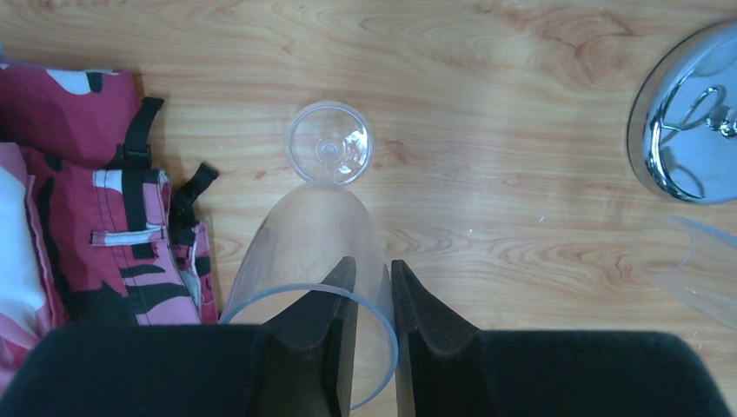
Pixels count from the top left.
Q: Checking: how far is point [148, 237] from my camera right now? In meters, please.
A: 0.272m
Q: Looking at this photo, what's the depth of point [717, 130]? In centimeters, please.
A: 29.4cm
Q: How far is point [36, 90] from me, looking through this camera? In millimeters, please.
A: 252mm
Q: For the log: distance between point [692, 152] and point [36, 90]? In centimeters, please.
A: 49.0cm
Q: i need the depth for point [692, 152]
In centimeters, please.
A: 30.0cm
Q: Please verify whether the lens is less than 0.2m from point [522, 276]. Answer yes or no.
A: no
